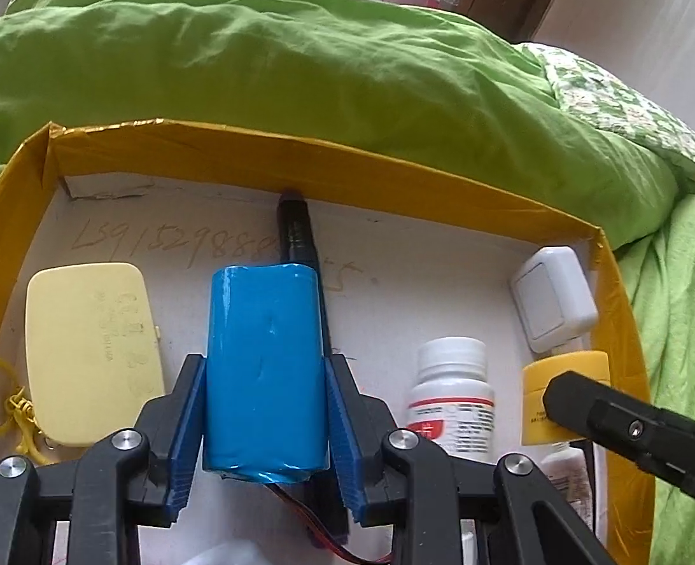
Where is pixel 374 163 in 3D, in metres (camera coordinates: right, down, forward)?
(0.013, -0.050, 0.163)

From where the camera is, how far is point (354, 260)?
0.586 feet

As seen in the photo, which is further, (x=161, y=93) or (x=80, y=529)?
(x=161, y=93)

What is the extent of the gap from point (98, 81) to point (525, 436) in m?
0.245

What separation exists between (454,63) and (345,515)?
234 millimetres

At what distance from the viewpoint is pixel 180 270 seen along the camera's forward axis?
14.7 centimetres

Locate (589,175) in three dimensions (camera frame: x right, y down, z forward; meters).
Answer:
(0.176, -0.071, 0.233)

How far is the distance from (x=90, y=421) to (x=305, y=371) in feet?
0.223

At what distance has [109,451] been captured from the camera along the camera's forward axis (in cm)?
6.6

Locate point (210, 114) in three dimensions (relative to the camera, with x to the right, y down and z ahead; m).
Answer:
(-0.065, -0.083, 0.173)

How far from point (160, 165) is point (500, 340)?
183 millimetres

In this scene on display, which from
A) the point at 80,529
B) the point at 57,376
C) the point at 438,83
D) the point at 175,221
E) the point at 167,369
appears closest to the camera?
the point at 80,529

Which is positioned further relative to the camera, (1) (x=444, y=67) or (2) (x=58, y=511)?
(1) (x=444, y=67)

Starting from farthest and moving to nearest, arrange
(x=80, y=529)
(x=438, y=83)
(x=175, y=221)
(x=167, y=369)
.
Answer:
(x=438, y=83)
(x=175, y=221)
(x=167, y=369)
(x=80, y=529)

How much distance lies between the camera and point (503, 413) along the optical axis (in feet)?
0.575

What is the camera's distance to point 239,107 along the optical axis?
0.575 feet

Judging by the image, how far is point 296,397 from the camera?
4.09 inches

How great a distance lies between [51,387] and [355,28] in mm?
340

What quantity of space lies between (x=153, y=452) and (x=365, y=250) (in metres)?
0.133

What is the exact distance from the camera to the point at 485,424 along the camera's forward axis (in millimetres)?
132

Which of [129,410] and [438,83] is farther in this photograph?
[438,83]

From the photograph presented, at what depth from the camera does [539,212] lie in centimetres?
20.0

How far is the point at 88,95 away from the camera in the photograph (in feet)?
0.471
